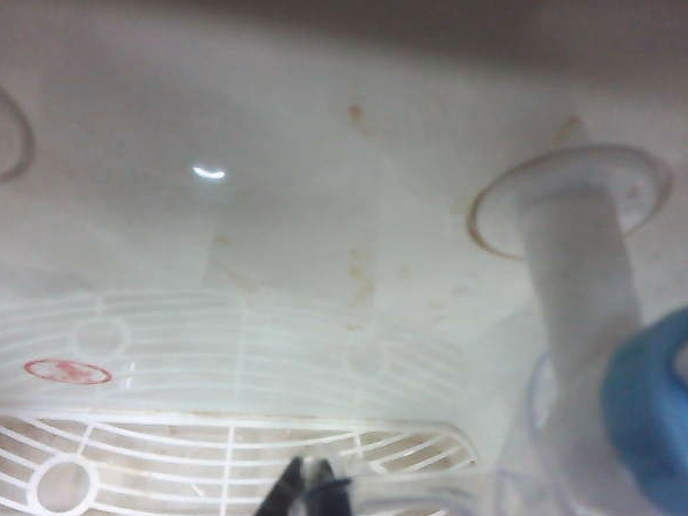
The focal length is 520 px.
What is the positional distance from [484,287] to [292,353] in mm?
66

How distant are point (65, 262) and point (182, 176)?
4.2cm

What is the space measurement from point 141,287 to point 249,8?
77mm

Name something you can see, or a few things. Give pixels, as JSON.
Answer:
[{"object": "cold water outlet", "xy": [661, 411]}]

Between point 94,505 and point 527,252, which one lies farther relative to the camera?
point 94,505

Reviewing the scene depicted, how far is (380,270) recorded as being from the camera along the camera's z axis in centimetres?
11.3

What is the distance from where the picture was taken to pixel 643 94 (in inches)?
2.80

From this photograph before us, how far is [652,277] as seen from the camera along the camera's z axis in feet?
0.389

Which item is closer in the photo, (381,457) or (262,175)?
(262,175)

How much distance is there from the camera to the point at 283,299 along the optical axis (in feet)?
0.414

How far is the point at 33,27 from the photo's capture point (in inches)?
2.51

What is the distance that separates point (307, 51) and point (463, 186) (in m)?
0.036

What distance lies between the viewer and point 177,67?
0.224ft

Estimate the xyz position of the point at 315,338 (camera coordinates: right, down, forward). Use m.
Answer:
(-0.008, 0.023, 0.149)

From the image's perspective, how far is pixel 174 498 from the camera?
0.212 metres

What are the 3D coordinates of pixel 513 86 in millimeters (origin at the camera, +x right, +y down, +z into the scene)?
(23, -23, 70)

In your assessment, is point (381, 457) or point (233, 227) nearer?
point (233, 227)

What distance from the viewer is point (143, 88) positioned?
7.1 cm
